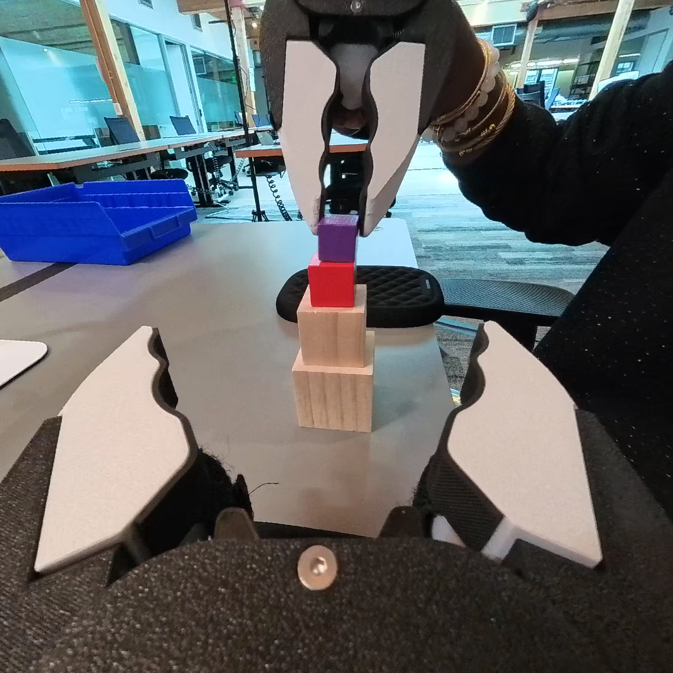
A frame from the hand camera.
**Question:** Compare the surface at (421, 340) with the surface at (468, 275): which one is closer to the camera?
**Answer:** the surface at (421, 340)

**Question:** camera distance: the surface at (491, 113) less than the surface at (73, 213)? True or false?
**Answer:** true

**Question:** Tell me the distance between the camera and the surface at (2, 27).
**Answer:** 144.2 inches

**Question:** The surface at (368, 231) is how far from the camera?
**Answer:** 7.3 inches

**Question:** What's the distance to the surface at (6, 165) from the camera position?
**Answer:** 71.5 inches

